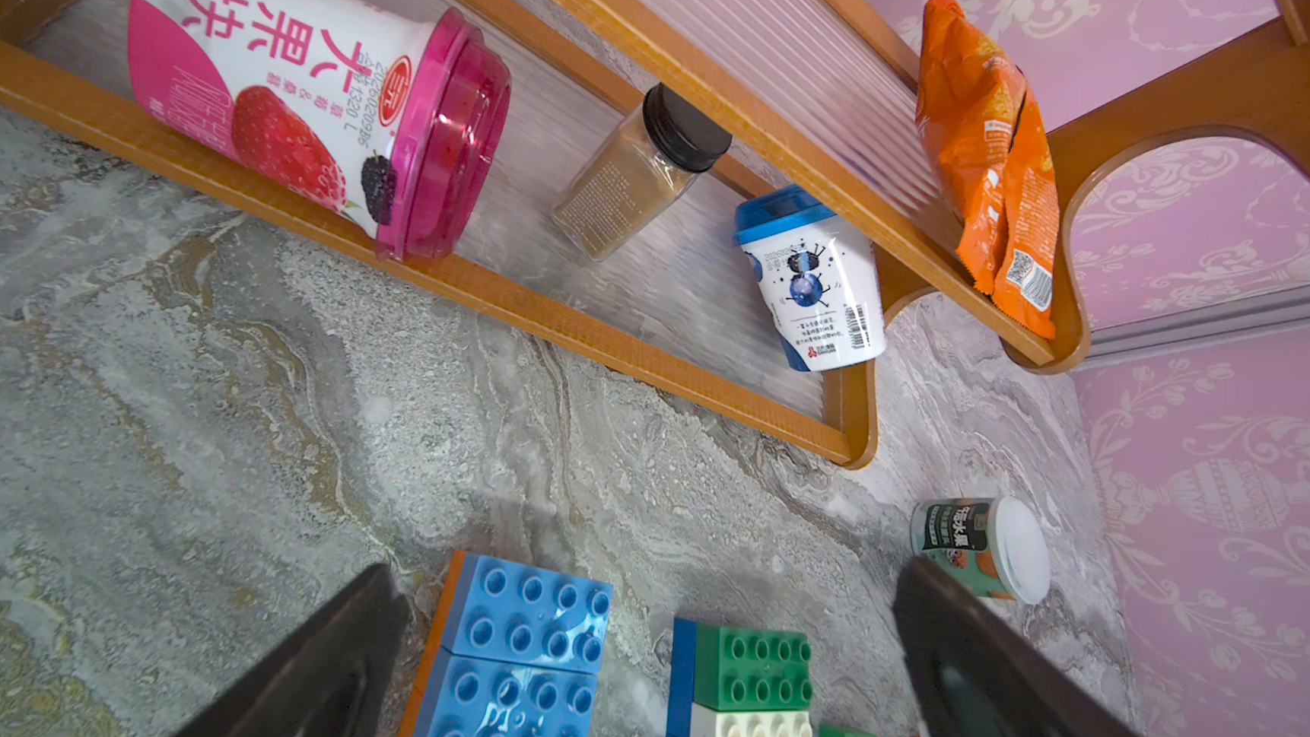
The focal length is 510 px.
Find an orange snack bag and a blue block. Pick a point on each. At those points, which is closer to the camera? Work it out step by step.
Orange snack bag: pixel (978, 115), depth ~ 23.9 cm
Blue block: pixel (527, 616), depth ~ 20.6 cm
Compare the depths: 20.6 < 23.9
Closer: blue block
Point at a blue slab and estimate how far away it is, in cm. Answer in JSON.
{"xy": [684, 629], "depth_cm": 27.4}
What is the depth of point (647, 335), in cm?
32.1
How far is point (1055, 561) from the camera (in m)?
0.547
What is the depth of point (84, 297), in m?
0.189
